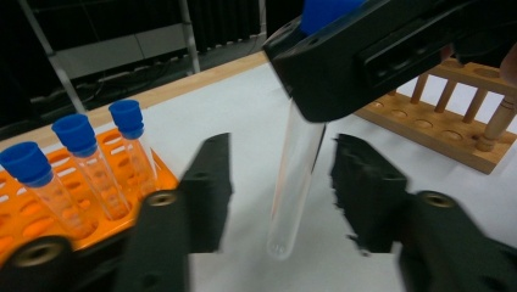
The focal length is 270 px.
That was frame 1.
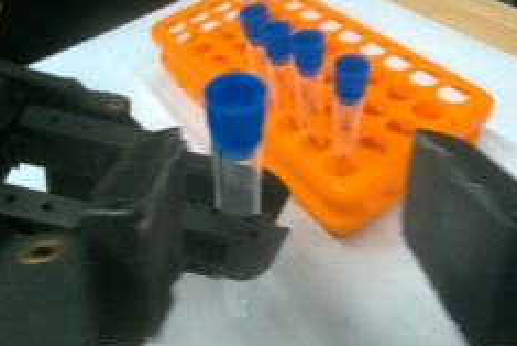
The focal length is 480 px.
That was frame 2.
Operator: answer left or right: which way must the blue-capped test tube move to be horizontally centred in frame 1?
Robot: Right.
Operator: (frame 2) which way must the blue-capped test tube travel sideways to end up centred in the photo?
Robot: Left.
